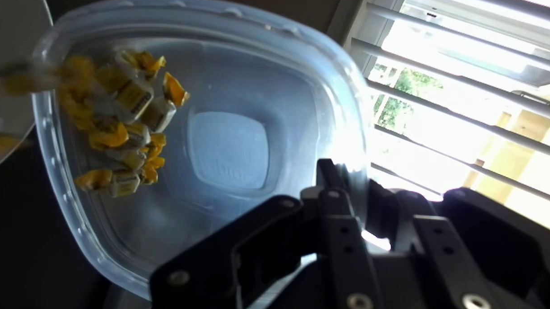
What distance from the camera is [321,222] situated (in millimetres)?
102

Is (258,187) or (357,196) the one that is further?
(258,187)

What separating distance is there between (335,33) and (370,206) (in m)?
0.61

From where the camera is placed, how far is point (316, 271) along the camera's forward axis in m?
0.09

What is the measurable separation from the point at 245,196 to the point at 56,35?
14.6 cm

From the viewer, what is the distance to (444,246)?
8.9 centimetres

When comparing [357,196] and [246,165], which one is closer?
[357,196]

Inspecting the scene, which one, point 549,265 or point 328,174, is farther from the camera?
point 328,174

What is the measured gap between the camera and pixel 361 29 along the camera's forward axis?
0.69 meters

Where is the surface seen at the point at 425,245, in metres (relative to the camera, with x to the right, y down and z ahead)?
(0.041, 0.025, 0.090)

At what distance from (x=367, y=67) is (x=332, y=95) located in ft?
1.97

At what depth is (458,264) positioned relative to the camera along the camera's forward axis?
8.0 centimetres

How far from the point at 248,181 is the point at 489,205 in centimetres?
15.4

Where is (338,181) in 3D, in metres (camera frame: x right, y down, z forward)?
(0.027, 0.012, 0.142)

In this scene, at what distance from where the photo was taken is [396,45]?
68.9 centimetres

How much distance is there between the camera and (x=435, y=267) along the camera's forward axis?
0.261 ft

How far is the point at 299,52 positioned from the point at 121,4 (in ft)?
0.26

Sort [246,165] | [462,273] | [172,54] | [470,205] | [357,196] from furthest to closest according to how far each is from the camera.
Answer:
[246,165]
[172,54]
[357,196]
[470,205]
[462,273]

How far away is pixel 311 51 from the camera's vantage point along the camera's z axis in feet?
0.45

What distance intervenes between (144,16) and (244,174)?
12.4 cm

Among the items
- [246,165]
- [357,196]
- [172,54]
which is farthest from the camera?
[246,165]

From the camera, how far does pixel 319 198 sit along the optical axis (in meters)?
0.12

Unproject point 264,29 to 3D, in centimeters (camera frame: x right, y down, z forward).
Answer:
(-0.4, -5.1, 13.4)
